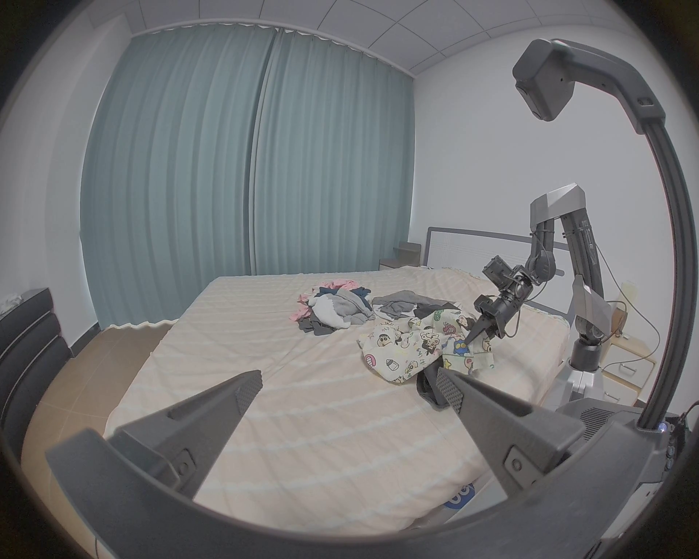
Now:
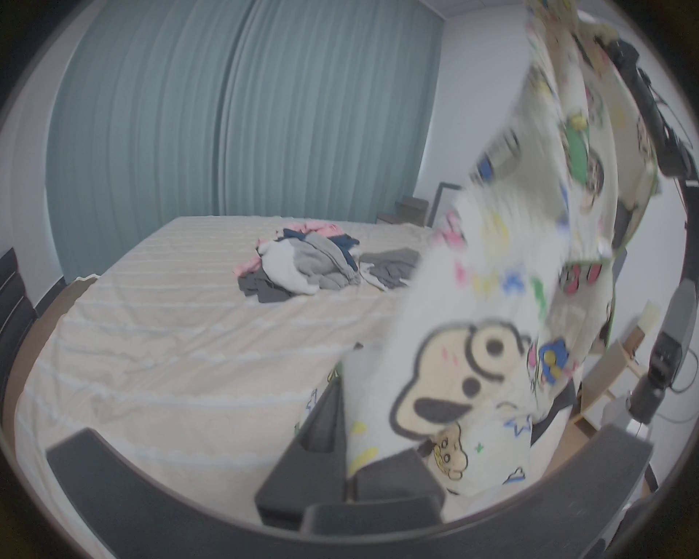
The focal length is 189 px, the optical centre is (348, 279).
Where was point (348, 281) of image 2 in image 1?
[367, 318]
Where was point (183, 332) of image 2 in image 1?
[275, 354]
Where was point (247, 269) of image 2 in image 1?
[300, 316]
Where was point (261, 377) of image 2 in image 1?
[331, 369]
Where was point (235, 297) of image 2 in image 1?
[298, 333]
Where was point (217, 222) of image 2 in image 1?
[255, 281]
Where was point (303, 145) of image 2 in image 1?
[314, 213]
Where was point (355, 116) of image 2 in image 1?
[351, 183]
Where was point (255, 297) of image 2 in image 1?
[311, 332]
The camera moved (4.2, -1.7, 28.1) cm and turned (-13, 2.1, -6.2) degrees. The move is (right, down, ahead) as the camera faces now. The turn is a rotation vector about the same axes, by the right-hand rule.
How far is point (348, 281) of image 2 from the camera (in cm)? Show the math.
Match in image 1: (367, 318)
Lens distortion: small
Without the rotation = (367, 318) rotated by (13, -2.1, 6.2) degrees = (358, 276)
Disparity in x = 358 - 348 = 10 px
Pixels from centre = 358 - 348 = 10 px
Depth = (focal length * move right - pixels from centre * move ahead) / disparity = (189 * 4.2 - 10 * 28.1) / 10 = (793.8 - 281) / 10 = 512.8 / 10 = 51.3 cm
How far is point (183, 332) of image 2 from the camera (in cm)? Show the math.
Match in image 1: (275, 354)
Lens distortion: too large to triangulate
Depth by eye ~ 26.5 cm
